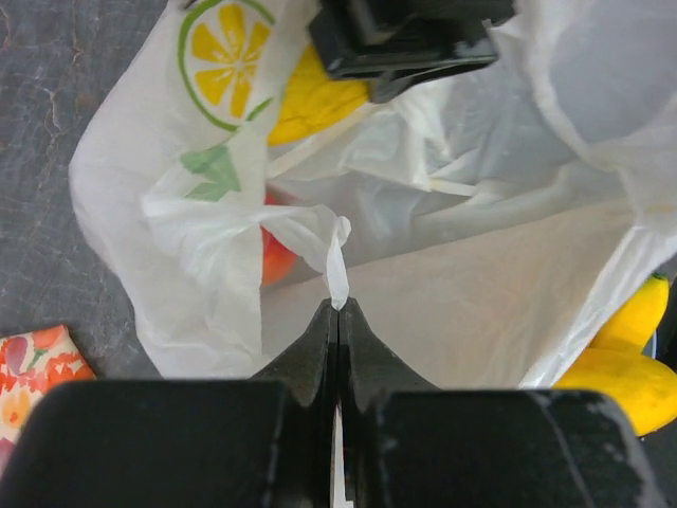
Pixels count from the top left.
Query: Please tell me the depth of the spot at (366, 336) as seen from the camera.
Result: 11 cm
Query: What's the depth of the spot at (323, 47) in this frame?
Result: 14 cm
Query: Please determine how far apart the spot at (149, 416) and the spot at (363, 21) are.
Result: 13 cm
